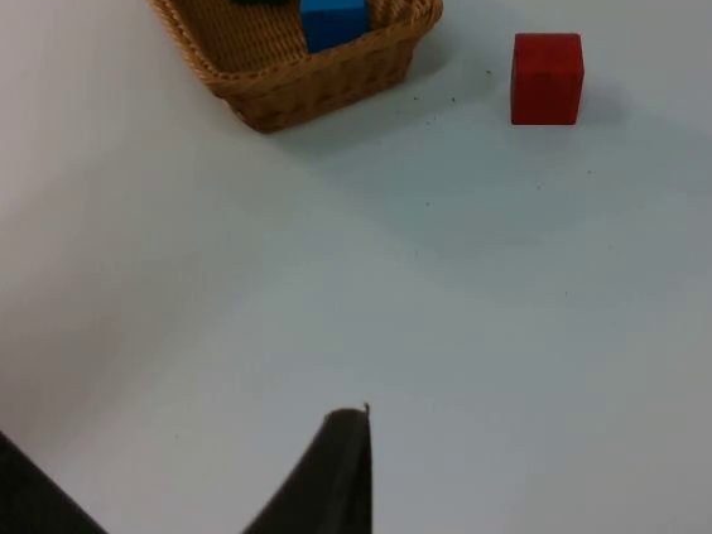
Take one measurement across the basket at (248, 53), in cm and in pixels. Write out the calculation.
Actual size ≈ 19.5 cm
Edges: (168, 30), (428, 30)
Apparent size = 428 - 168 = 260 px
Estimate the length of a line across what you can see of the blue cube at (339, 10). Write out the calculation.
Actual size ≈ 5.2 cm
Edges: (300, 16), (366, 7)
Apparent size = √((366 - 300)² + (16 - 7)²) = 67 px
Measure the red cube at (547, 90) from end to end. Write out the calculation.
Actual size ≈ 6.6 cm
Edges: (547, 34), (547, 124)
Apparent size = 124 - 34 = 90 px
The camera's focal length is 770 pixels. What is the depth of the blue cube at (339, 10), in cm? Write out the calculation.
Distance = focal length · actual size / apparent size = 770 · 5.2 / 67 = 59.8 cm
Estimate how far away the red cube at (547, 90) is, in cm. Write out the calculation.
Distance = focal length · actual size / apparent size = 770 · 6.6 / 90 = 56.5 cm
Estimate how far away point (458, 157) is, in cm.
57.3
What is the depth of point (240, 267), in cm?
51.2
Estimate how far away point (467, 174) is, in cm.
56.0
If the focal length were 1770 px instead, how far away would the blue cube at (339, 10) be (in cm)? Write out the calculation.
Distance = focal length · actual size / apparent size = 1770 · 5.2 / 67 = 137.4 cm
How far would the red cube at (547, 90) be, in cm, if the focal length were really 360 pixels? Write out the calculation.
Distance = focal length · actual size / apparent size = 360 · 6.6 / 90 = 26.4 cm
